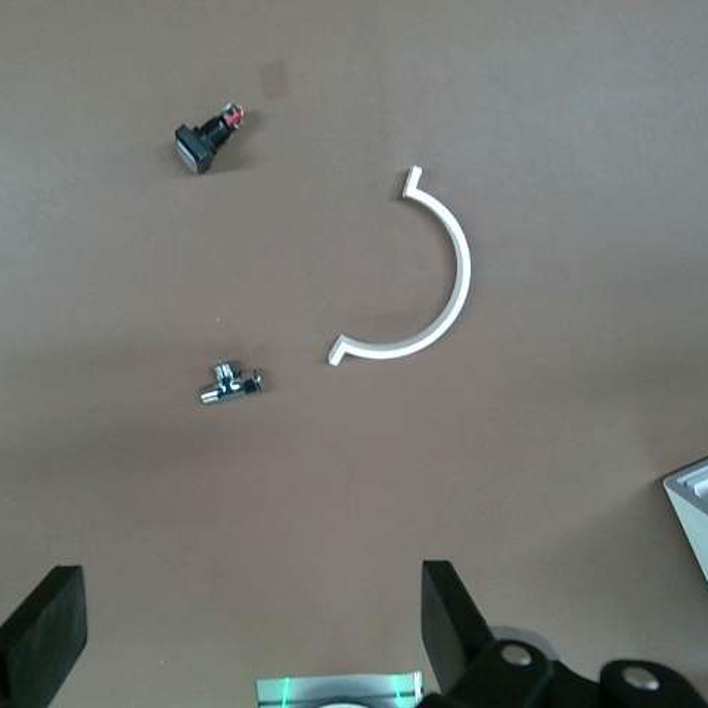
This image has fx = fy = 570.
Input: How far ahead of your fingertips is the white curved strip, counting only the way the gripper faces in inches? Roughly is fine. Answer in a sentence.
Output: The approach-axis offset between the TCP and the white curved strip is 15 inches.
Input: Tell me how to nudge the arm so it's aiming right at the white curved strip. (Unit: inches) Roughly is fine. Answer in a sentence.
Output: Lining up the fingers on the white curved strip means moving them 2 inches right and 2 inches up.
